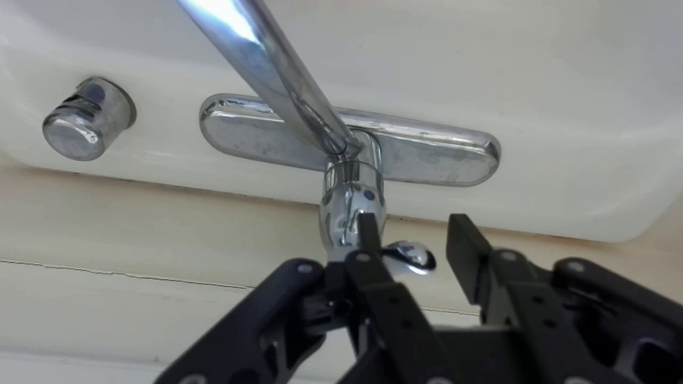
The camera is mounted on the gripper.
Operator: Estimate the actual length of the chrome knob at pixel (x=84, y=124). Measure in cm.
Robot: 6.6
